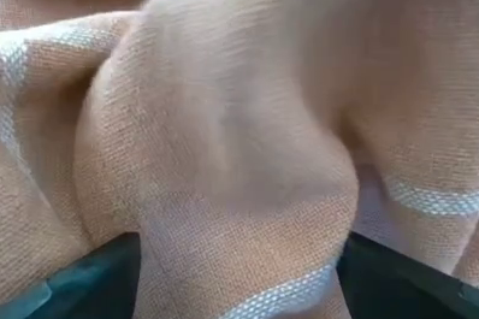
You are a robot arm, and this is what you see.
In the tool frame, the up-or-down offset from the tool line to the cloth at (x=240, y=113) is 0.04 meters up.
